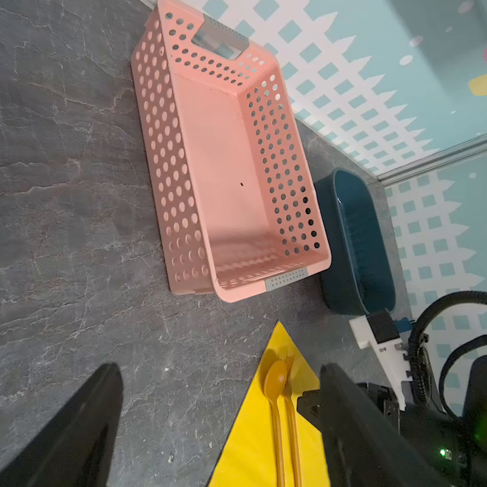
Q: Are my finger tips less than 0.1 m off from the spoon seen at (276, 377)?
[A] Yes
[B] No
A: [B] No
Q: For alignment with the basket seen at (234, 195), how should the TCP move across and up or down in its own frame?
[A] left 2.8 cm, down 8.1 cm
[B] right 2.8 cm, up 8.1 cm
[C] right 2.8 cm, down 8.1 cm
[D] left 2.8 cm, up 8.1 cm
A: [C] right 2.8 cm, down 8.1 cm
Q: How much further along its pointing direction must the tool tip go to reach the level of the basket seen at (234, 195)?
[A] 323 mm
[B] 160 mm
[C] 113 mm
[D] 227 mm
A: [A] 323 mm
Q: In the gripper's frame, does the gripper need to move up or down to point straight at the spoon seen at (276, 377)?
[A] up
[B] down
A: [B] down
